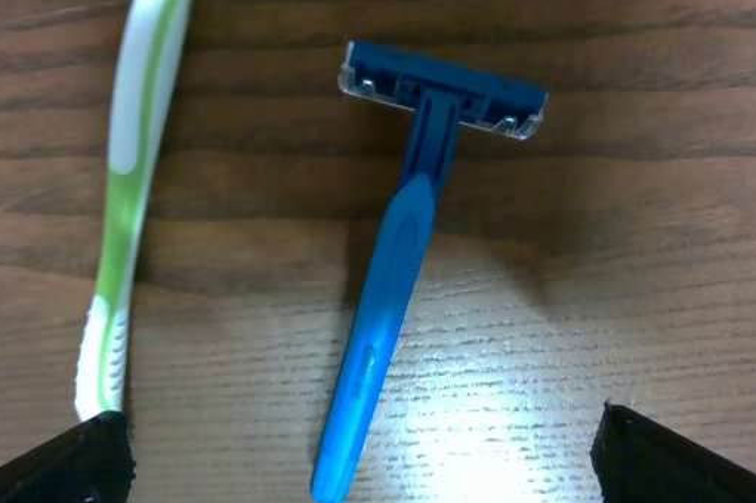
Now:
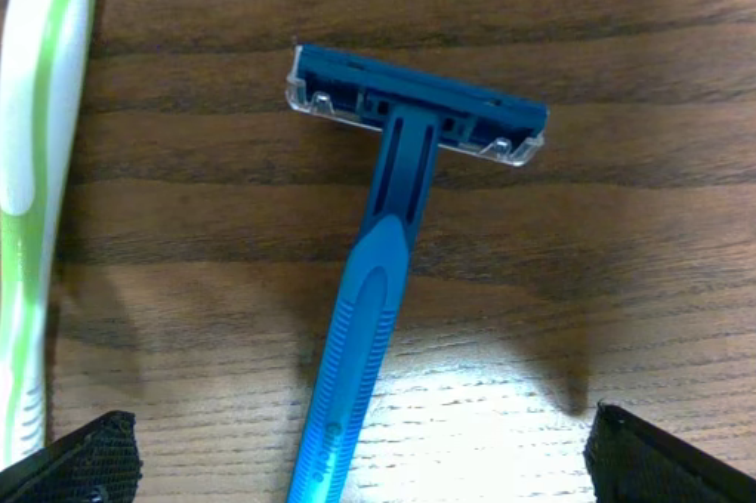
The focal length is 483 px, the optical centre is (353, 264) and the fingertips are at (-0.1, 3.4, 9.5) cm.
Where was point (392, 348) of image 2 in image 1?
[417, 293]
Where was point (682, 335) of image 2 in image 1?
[662, 285]
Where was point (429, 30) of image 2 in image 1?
[454, 30]
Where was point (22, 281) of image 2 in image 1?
[121, 231]
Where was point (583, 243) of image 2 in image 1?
[577, 206]
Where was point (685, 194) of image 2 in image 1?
[661, 165]
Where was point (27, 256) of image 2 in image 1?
[126, 210]
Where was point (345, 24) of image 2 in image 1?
[387, 26]
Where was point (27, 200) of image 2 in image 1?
[131, 164]
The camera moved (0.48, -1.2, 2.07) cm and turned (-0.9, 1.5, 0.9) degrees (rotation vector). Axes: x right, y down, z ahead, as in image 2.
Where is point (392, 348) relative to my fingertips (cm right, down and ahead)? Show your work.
Match in image 1: (417, 293)
Lens distortion: small
With the camera's turn undone = (417, 293) rotated by (0.9, -1.5, -0.9) degrees = (405, 284)
Parallax in y = 284 - 348 = -64 px
Pixels from centre = 284 - 264 = 20 px
Depth = (focal length * move down - pixels from centre * move ahead) / parallax = (483 * (-1.2) - 20 * 2.07) / (-64) = (-579.6 - 41.4) / (-64) = -621 / (-64) = 9.7 cm
Right of the camera = (x - centre x) * depth / focal length = (392 - 353) * 9.7 / 483 = 0.8 cm
Down from the camera = (y - centre y) * depth / focal length = (348 - 264) * 9.7 / 483 = 1.7 cm
From the fingertips = (right, down, depth) - fingertips = (0.8, 1.7, 9.7) - (-0.1, 3.4, 9.5) = (0.9, -1.7, 0.2) cm
Is that point where the fingertips would close? maybe
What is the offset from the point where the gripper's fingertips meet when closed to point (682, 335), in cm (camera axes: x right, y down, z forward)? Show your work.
Match in image 1: (662, 285)
Lens distortion: small
With the camera's turn undone = (662, 285) rotated by (0.9, -1.5, -0.9) degrees = (645, 272)
Parallax in y = 272 - 335 = -63 px
Pixels from centre = 272 - 264 = 8 px
Depth = (focal length * move down - pixels from centre * move ahead) / parallax = (483 * (-1.2) - 8 * 2.07) / (-63) = (-579.6 - 16.56) / (-63) = -596.16 / (-63) = 9.5 cm
Right of the camera = (x - centre x) * depth / focal length = (682 - 353) * 9.5 / 483 = 6.5 cm
Down from the camera = (y - centre y) * depth / focal length = (335 - 264) * 9.5 / 483 = 1.4 cm
From the fingertips = (right, down, depth) - fingertips = (6.5, 1.4, 9.5) - (-0.1, 3.4, 9.5) = (6.6, -2.0, 0.0) cm
Is that point where the fingertips would close? no
